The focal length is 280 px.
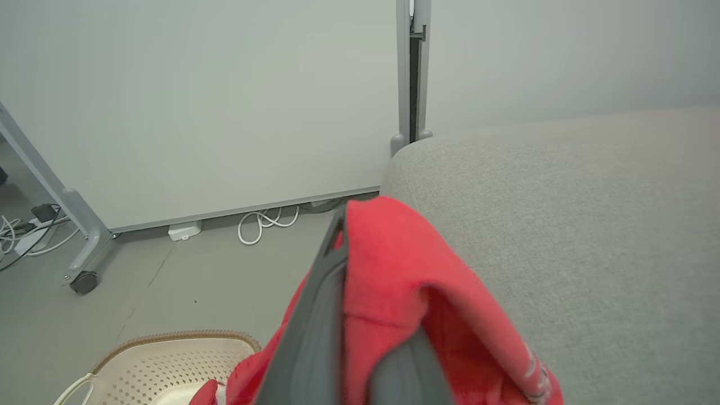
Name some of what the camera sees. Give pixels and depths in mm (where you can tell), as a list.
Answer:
- castor leg (85, 281): 735 mm
- clothing (387, 270)
- cream basket (168, 360): 471 mm

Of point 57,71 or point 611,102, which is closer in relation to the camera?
point 57,71

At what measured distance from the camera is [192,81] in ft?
2.06

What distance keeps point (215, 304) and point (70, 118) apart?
1.909 feet

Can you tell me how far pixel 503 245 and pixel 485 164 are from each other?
149 mm

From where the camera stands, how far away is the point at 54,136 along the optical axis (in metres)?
0.66

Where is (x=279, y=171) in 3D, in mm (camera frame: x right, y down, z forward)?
(-224, -84, 795)

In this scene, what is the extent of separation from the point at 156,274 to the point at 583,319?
949 millimetres

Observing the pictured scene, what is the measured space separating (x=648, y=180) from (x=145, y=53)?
2.963 feet

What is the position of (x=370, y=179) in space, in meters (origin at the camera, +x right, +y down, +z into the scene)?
(0.043, -0.065, 0.845)

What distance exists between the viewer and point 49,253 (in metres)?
0.91

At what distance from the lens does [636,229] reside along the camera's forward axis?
9.70 inches

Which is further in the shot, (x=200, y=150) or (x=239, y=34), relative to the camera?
(x=200, y=150)

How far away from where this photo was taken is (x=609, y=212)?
0.880 feet

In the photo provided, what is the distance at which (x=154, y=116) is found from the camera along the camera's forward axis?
664 mm

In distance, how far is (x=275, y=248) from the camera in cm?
80.7

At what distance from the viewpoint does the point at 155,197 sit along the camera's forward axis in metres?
0.80

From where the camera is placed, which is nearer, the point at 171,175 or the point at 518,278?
the point at 518,278
